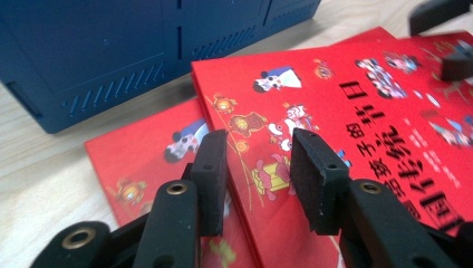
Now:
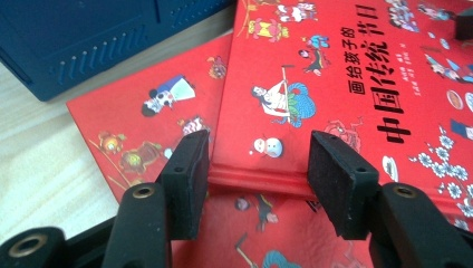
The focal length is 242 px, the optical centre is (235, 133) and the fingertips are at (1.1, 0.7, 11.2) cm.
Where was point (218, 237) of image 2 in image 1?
out of view
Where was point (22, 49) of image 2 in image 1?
[38, 84]
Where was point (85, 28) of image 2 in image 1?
[105, 63]
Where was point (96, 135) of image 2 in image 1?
[115, 182]
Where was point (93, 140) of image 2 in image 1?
[111, 187]
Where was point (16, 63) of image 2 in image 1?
[28, 97]
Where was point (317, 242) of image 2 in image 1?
out of view
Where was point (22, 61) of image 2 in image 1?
[35, 95]
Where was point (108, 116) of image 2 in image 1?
[129, 161]
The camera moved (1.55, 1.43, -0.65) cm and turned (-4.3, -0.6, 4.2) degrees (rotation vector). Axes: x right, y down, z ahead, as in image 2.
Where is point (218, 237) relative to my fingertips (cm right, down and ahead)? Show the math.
In image 1: out of view, so can't triangulate
Depth: about 10.3 cm
Right of the camera = (x - centre x) * depth / focal length = (218 - 235) * 10.3 / 242 = -0.7 cm
Down from the camera = (y - centre y) * depth / focal length = (237 - 133) * 10.3 / 242 = 4.4 cm
From the fingertips = (right, down, depth) - fingertips = (-0.7, 4.4, 10.3) - (1.1, 0.7, 11.2) = (-1.8, 3.7, -0.9) cm
Would closing now pinch that exact spot? no
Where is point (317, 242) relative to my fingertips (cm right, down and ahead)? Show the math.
In image 1: out of view, so can't triangulate
Depth: about 10.6 cm
Right of the camera = (x - centre x) * depth / focal length = (317 - 235) * 10.6 / 242 = 3.6 cm
Down from the camera = (y - centre y) * depth / focal length = (242 - 133) * 10.6 / 242 = 4.8 cm
From the fingertips = (right, down, depth) - fingertips = (3.6, 4.8, 10.6) - (1.1, 0.7, 11.2) = (2.5, 4.1, -0.6) cm
Would closing now pinch that exact spot? no
